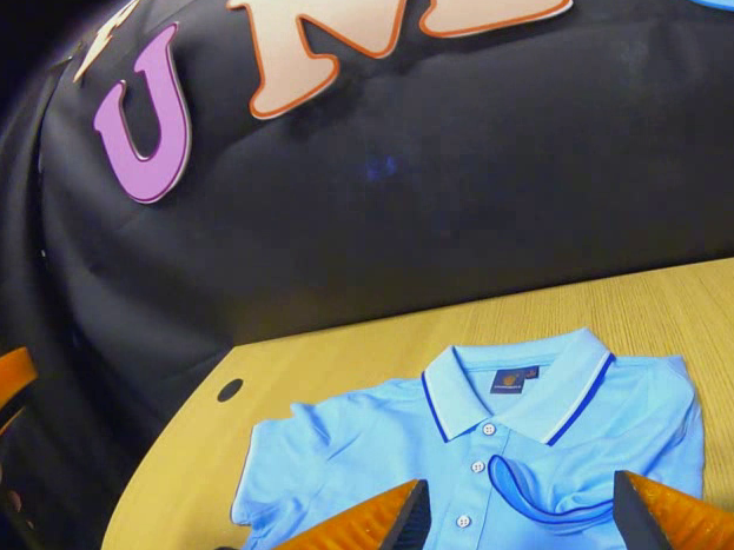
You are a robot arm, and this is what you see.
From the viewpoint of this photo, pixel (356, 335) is 50.1 centimetres away.
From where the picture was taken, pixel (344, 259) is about 46.5 centimetres away.
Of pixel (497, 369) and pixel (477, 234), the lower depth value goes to pixel (497, 369).
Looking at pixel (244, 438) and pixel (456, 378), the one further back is pixel (244, 438).
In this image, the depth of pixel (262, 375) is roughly 52.2 centimetres.
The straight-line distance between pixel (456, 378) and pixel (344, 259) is 22.0 centimetres.
